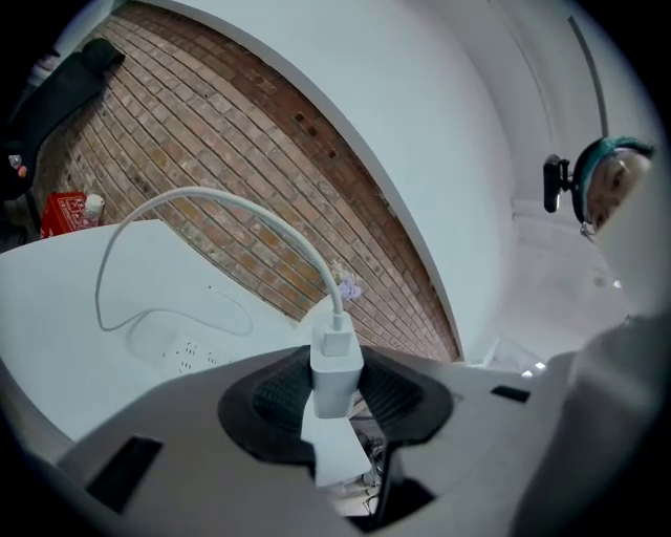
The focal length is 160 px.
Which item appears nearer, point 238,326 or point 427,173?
point 238,326

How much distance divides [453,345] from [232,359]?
240.4 cm

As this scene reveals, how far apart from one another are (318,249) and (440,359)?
2161 millimetres

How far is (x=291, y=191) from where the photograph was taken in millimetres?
552

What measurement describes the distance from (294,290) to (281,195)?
0.388m

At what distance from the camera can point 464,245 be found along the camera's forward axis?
2.768ft

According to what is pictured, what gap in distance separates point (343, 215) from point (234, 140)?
1.697 feet

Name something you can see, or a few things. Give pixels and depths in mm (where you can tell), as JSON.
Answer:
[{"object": "strip", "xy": [187, 356]}, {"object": "white charger", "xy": [336, 368], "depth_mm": 84}]

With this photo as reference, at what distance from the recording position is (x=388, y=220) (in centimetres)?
74.0

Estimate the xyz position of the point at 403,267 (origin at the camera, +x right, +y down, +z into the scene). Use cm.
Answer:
(39.0, 0.1, 87.2)

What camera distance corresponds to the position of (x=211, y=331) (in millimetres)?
296

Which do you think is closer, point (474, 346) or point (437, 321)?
point (437, 321)

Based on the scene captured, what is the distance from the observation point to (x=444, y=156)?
58.7 centimetres

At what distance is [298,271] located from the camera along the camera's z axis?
65.2cm

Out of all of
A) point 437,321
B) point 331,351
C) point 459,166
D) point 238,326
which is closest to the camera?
point 331,351

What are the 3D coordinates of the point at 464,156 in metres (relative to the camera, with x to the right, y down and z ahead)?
(0.742, -0.638, 0.643)

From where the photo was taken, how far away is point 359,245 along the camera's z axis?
0.724 metres

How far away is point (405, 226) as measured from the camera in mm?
708
